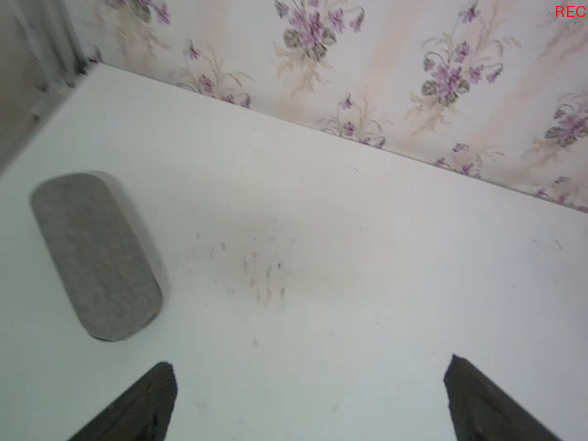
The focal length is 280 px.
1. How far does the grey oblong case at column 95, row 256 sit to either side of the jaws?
Estimate: 0.196 m left.
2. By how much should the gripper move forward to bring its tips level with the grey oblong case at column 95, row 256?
0.145 m.
